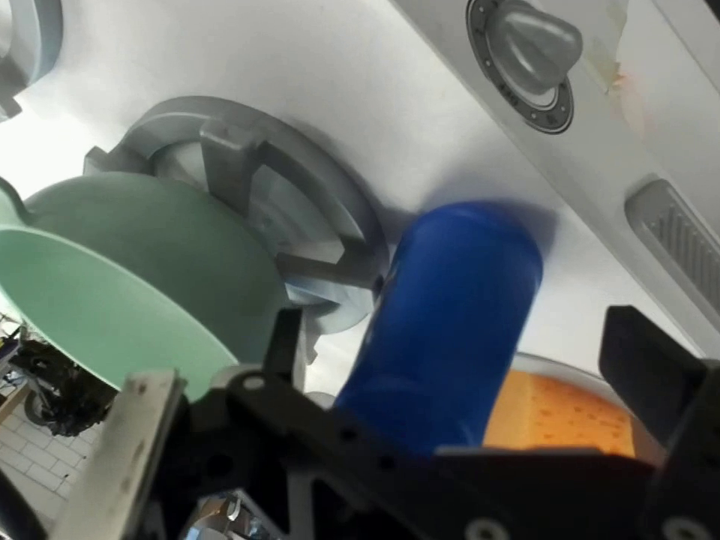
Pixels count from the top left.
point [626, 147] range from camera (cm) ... 22.9
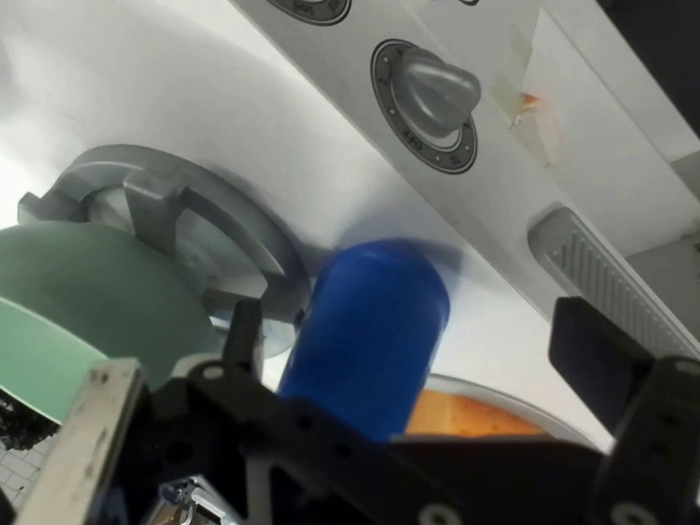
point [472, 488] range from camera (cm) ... 8.7
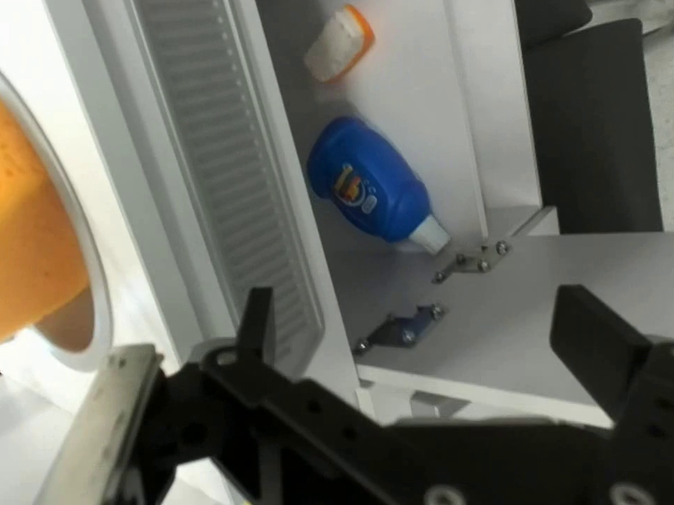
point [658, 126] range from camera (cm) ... 80.9
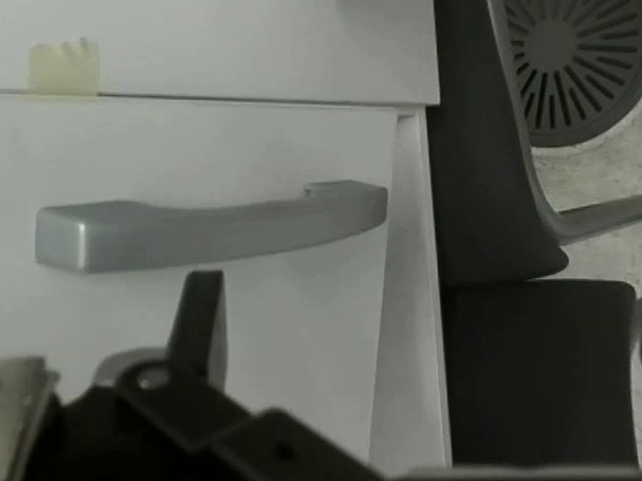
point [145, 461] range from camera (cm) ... 10.8
